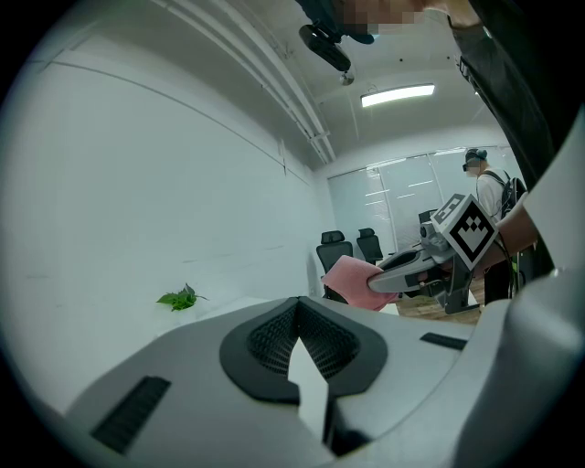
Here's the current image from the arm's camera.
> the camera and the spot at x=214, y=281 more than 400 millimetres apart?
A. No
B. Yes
B. Yes
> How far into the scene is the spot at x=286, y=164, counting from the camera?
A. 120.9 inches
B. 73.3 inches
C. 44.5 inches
B. 73.3 inches
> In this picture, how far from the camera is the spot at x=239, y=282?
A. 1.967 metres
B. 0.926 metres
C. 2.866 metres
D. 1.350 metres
B. 0.926 metres
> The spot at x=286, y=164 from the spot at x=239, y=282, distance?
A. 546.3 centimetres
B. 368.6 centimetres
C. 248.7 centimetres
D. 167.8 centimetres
D. 167.8 centimetres
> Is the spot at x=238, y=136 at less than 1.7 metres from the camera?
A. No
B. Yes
B. Yes
